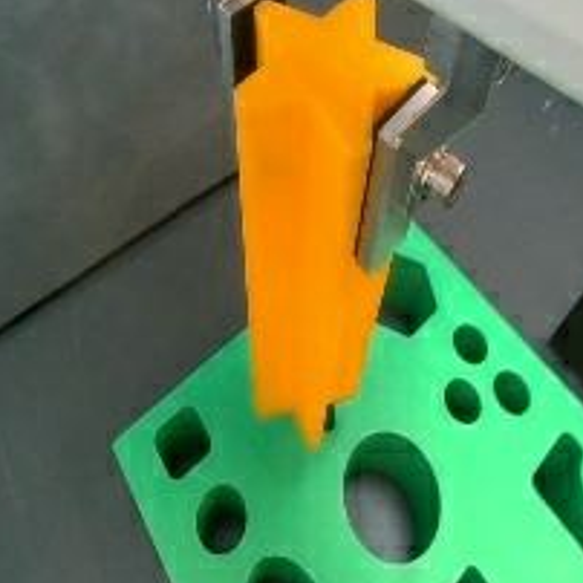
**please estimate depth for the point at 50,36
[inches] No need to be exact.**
Approximately 13 inches.

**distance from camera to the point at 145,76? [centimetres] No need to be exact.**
Approximately 36 centimetres.

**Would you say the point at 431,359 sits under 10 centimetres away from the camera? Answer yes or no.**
No.

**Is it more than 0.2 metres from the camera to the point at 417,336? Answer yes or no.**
Yes.

